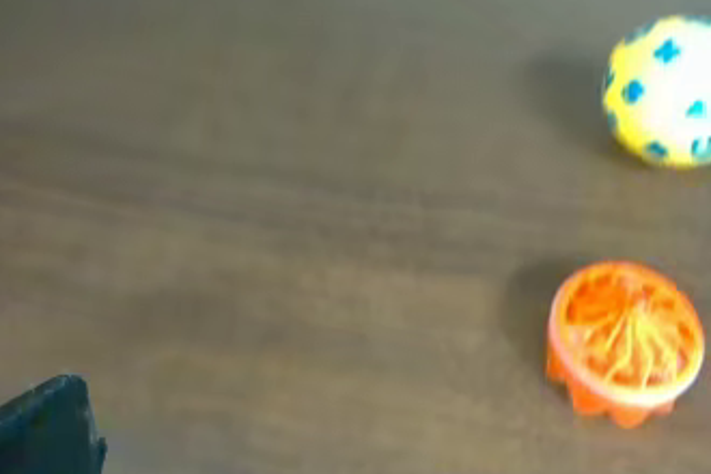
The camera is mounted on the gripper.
### Please report the left/right offset of the orange ridged disc seen at [623, 356] from the gripper. Report lengths in inches. Leave out the unit. Positive means right.
2.4

### Please report the left/right offset of the ball seen at [681, 82] from the gripper. Report lengths in inches. Leave out the unit. Count right as positive.
3.9

### how far forward must the claw go to be level with the orange ridged disc seen at [623, 356]
Report lengths in inches. Leave out the unit.
4.2

### Guess how far the ball seen at [681, 82] is from the lens. Report lengths in inches. Leave out the unit.
11.2

